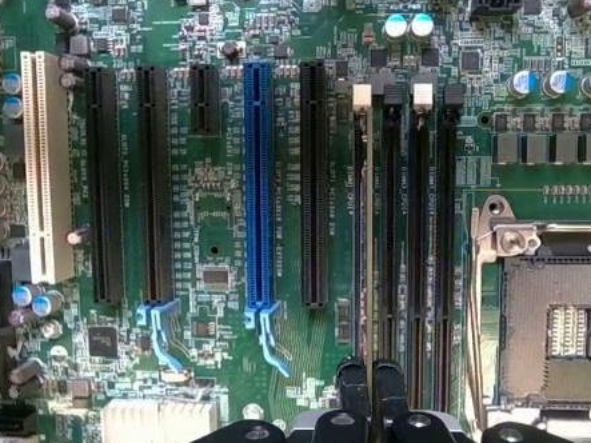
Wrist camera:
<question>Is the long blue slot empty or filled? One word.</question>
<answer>Empty</answer>
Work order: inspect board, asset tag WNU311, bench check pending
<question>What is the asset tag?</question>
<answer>WNU311</answer>
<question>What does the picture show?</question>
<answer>A black gripper reaches over a green computer motherboard with several long slots and a processor socket at the right.</answer>
<question>distance camera the motherboard at 215,202
I need it in cm.</question>
<answer>20.6</answer>
<question>Does the point at 360,230 sit beyond the 10 centimeters mark from the camera?</question>
<answer>Yes</answer>
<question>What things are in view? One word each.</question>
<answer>Motherboard, slots, capacitors, socket, gripper</answer>
